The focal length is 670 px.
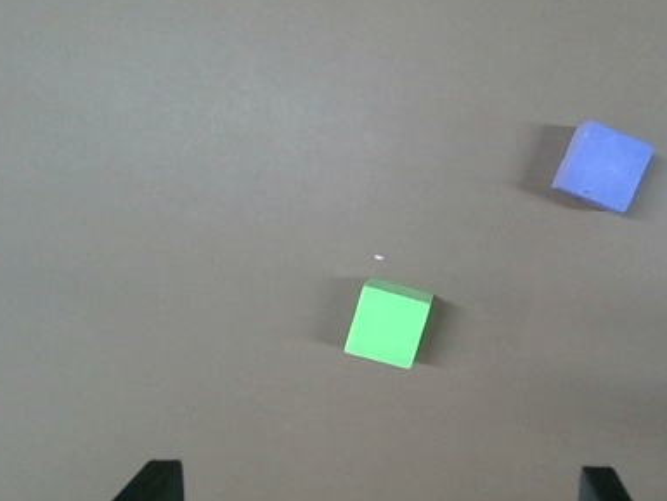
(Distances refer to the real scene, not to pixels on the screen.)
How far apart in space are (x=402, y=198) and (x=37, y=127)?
0.356m

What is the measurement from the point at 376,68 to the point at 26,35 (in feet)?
1.100

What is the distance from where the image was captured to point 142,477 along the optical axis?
14.5 cm

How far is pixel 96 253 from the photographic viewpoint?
2.222ft

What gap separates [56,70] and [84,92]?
0.034 metres

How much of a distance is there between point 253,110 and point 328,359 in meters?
0.244

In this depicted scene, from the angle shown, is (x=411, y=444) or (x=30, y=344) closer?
(x=411, y=444)

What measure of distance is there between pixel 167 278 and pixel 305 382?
0.165 m

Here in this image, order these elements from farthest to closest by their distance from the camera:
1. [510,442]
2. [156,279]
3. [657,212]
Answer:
[156,279]
[510,442]
[657,212]

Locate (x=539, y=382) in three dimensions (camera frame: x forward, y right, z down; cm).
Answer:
(60.7, 19.2, 12.3)

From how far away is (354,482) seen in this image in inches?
25.49

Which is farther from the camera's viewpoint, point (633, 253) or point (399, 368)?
point (399, 368)

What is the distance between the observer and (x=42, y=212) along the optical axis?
0.684 meters

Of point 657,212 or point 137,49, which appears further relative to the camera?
point 137,49

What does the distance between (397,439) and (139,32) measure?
45.3cm

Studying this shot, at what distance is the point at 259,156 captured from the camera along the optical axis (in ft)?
2.102

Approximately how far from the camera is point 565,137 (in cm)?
58.6

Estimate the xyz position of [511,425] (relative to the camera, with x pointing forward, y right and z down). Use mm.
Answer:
(615, 167, 165)

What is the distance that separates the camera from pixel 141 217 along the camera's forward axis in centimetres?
66.6

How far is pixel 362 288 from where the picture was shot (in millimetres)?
573

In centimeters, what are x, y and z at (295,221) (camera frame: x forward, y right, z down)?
(63.9, -3.4, -2.8)

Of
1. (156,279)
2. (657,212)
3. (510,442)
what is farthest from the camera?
(156,279)

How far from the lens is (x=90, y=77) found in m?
0.666
